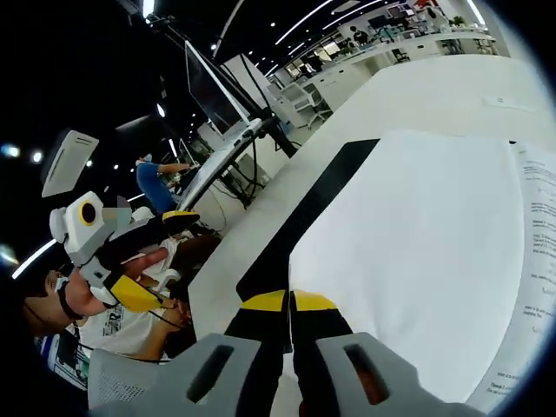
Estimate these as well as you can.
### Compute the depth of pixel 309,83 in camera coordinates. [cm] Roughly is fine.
238 cm.

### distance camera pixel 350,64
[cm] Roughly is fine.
It's roughly 167 cm from the lens.

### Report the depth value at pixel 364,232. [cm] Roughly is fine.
Approximately 17 cm.

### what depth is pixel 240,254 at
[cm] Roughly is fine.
Close to 30 cm.

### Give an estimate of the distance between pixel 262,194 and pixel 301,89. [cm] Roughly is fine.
About 283 cm apart.

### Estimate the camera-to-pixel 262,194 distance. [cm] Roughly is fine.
About 41 cm.

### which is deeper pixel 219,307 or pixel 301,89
Pixel 301,89 is more distant.

